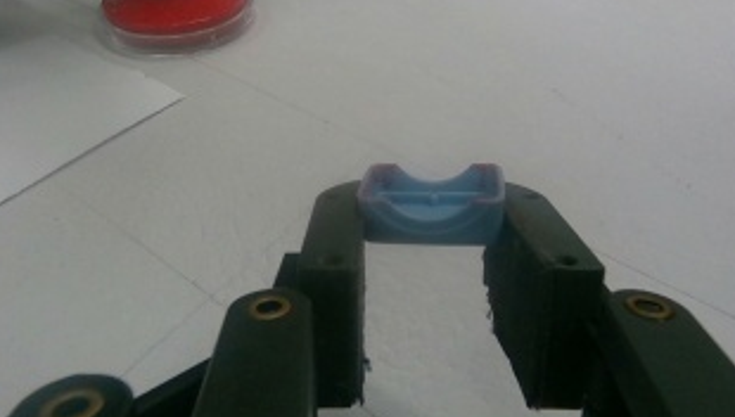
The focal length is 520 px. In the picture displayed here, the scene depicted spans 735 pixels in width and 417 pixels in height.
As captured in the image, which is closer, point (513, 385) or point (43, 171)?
point (513, 385)

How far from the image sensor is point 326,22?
0.29 metres

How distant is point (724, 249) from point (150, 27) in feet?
0.87

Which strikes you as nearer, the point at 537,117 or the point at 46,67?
the point at 537,117

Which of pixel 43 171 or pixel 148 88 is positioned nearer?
pixel 43 171

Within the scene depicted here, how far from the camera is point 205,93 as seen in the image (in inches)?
9.40

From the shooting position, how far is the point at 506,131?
0.22 meters

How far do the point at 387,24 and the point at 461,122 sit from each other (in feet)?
0.31

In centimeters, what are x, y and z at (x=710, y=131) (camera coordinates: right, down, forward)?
(15.3, -3.5, 22.4)

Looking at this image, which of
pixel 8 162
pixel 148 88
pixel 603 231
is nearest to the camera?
pixel 603 231

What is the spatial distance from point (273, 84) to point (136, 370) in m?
0.14

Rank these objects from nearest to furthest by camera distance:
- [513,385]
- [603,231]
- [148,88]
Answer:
[513,385] < [603,231] < [148,88]

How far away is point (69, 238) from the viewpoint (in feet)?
0.59

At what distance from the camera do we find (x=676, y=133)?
223 millimetres

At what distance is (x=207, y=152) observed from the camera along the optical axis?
21.1cm

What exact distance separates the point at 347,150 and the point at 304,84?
5.2 centimetres

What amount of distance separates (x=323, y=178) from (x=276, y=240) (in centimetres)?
3.5

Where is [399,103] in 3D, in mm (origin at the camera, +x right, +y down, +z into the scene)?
(15, -49, 237)

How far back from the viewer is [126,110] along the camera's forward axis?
0.23 m

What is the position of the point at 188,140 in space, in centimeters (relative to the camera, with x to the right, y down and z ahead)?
(-7.4, -2.8, 21.6)

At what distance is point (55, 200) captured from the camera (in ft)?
0.63

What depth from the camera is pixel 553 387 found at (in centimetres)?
7.7

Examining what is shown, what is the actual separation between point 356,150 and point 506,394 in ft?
0.37
